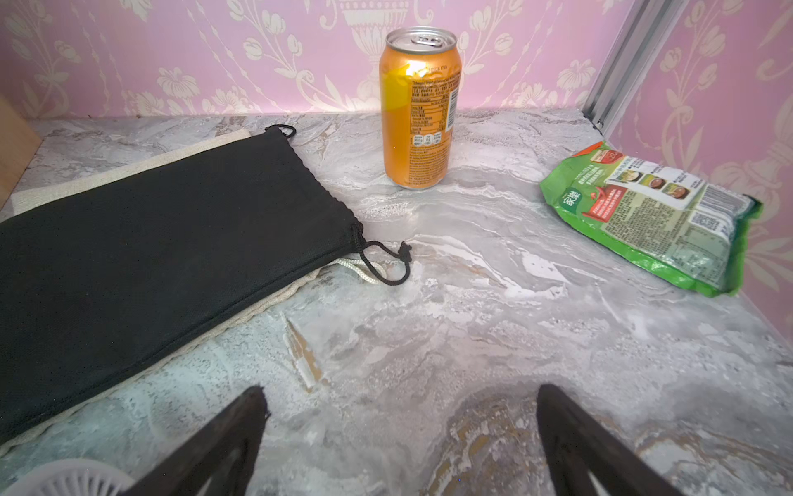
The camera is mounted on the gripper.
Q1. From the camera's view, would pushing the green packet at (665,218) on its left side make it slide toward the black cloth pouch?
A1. no

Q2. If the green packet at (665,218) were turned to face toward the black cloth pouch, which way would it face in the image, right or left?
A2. left

